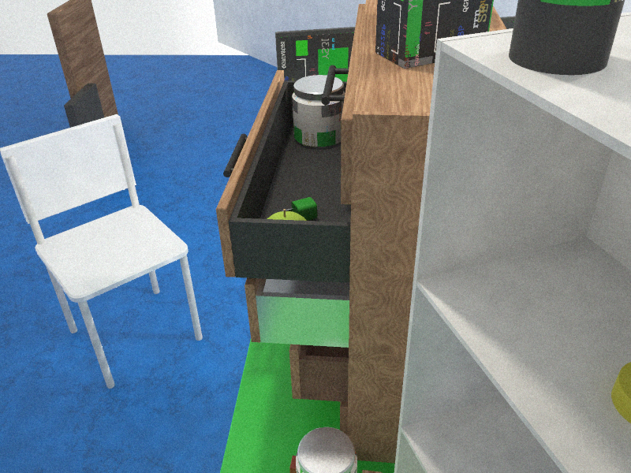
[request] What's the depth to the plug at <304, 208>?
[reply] I'd estimate 78.0 cm.
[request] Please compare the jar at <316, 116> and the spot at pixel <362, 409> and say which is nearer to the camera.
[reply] The spot at pixel <362, 409> sits closer.
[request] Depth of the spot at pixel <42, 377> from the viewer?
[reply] Somewhere near 222.1 cm.
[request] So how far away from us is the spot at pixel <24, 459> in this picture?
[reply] That's 193.2 cm.
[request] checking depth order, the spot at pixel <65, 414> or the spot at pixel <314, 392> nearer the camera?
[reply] I'd say the spot at pixel <314, 392>.
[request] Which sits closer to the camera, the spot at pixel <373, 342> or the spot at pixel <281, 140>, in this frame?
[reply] It's the spot at pixel <373, 342>.
